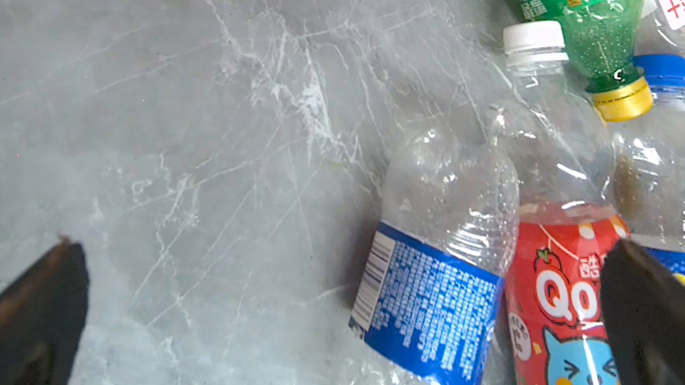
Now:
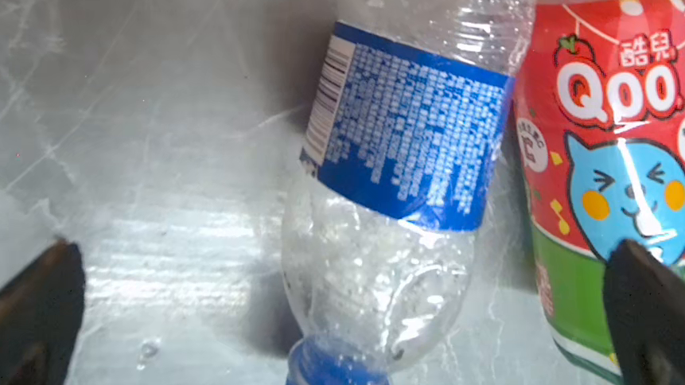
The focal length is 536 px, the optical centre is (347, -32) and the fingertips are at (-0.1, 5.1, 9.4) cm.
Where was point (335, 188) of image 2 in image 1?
[377, 348]
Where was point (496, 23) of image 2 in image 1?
[491, 236]
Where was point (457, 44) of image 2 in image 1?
[464, 249]
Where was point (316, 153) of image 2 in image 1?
[363, 321]
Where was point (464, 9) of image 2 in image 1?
[469, 225]
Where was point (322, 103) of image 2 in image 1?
[369, 282]
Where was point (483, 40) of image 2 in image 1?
[482, 248]
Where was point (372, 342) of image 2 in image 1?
out of view
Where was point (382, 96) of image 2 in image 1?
[413, 282]
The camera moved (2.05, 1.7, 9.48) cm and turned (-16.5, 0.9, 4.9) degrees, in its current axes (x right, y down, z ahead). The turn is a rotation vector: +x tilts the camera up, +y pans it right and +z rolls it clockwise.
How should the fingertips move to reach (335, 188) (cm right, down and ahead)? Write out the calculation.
Match in image 1: (377, 348)
Lens distortion: small
With the camera's turn undone = (377, 348) rotated by (16.5, -0.9, -4.9) degrees = (387, 148)
Disparity in x = 387 - 335 = 52 px
Pixels from centre = 387 - 347 = 40 px
Depth = (focal length * move right - pixels from centre * move ahead) / disparity = (536 * 2.05 - 40 * 9.48) / 52 = (1098.8 - 379.2) / 52 = 719.6 / 52 = 13.8 cm
Right of the camera: about -0.3 cm
Down from the camera: about 5.3 cm
Offset = (right, down, depth) - fingertips = (-0.3, 5.3, 13.8) - (-0.1, 5.1, 9.4) = (-0.2, 0.2, 4.4) cm
Is that point where the fingertips would close? no
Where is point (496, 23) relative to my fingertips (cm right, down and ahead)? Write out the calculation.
Match in image 1: (491, 236)
Lens distortion: small, but non-square pixels can throw off triangulation
Estimated depth: about 14.5 cm
Right of the camera = (x - centre x) * depth / focal length = (496 - 347) * 14.5 / 536 = 4.0 cm
Down from the camera = (y - centre y) * depth / focal length = (23 - (-32)) * 14.5 / 536 = 1.5 cm
Offset = (right, down, depth) - fingertips = (4.0, 1.5, 14.5) - (-0.1, 5.1, 9.4) = (4.1, -3.6, 5.1) cm
Is that point where the fingertips would close? no
